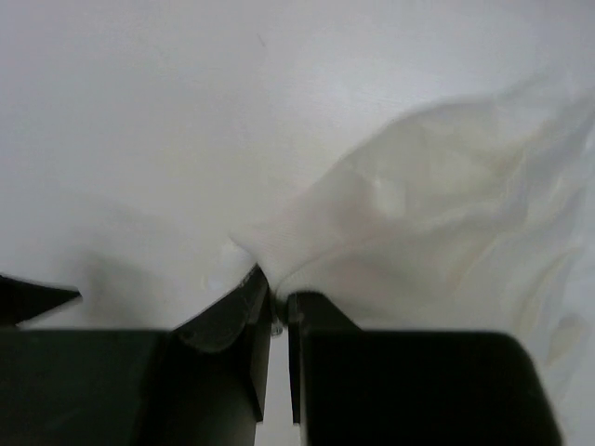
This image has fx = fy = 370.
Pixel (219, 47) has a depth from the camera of 0.405 m.
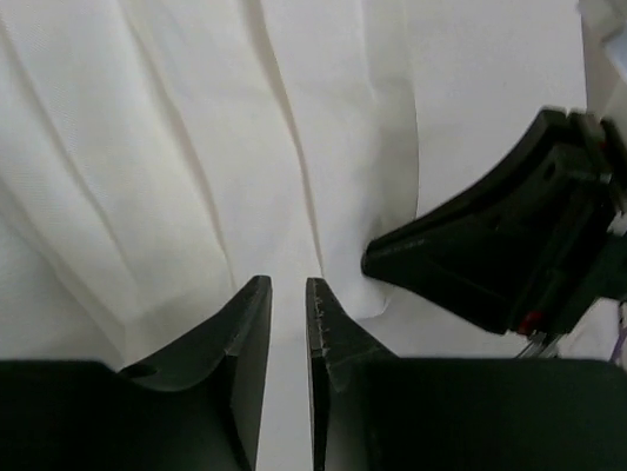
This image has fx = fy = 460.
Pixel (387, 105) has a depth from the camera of 0.352 m.
